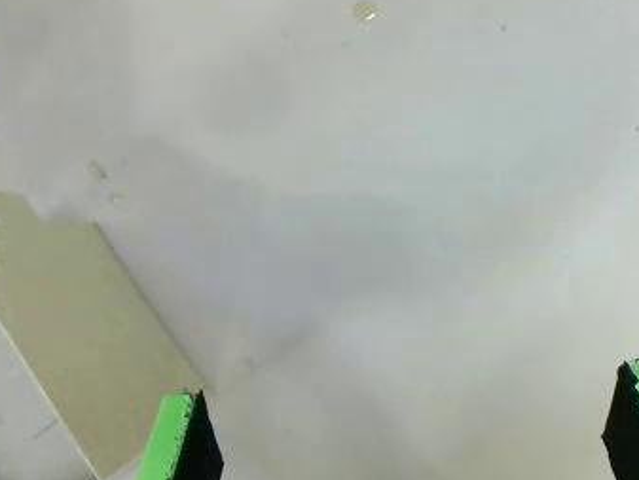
> Estimate depth: the spot at (294, 169). Use centimeters. Roughly is fine.
Approximately 26 centimeters
> From this vantage point, how far off is the spot at (14, 395)? Use centimeters. Roughly is fine.
Approximately 28 centimeters
> In this photo, does the spot at (482, 240) lie less than 10 centimeters from the point the shot was taken from?
No
> the depth at the spot at (556, 173)? Use centimeters. Roughly is fine.
Approximately 25 centimeters
> Depth of the spot at (454, 319) from the viewer? Use centimeters. Roughly is fine.
Approximately 25 centimeters
> For this image, determine the depth of the spot at (602, 283). Use centimeters. Roughly is fine.
Approximately 24 centimeters
> How far from the camera would you say the spot at (36, 408) is? Use centimeters. Roughly is fine.
Approximately 27 centimeters
